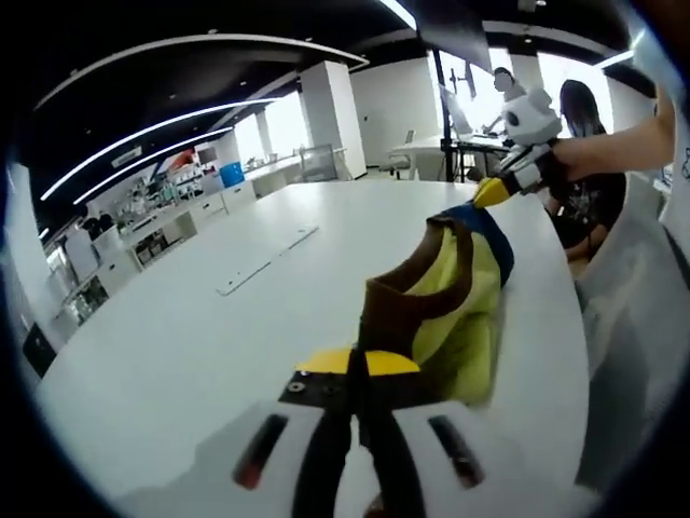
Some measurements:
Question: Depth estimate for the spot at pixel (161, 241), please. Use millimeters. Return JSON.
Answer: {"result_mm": 3371}

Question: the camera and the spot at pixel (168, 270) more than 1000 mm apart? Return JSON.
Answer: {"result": false}

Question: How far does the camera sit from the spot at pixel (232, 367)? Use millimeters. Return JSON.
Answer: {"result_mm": 240}

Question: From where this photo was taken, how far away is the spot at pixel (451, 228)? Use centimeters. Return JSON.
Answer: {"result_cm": 21}

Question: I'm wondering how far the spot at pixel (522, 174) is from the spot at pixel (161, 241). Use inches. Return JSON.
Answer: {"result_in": 206}

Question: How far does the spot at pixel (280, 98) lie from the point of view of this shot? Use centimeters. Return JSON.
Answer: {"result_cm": 490}

